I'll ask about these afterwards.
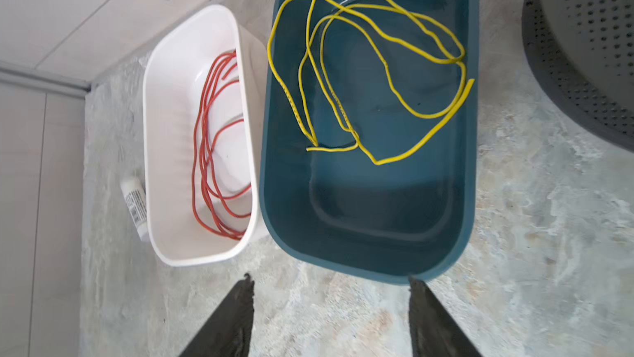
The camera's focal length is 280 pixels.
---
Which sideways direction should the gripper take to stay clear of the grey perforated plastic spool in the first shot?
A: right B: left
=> B
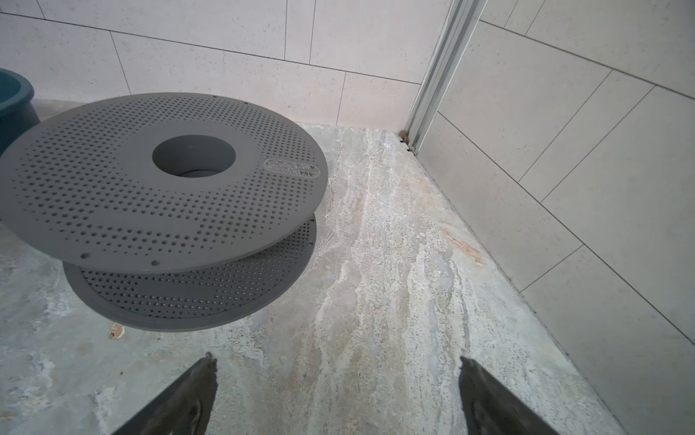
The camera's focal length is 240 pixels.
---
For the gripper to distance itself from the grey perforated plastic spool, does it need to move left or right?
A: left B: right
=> B
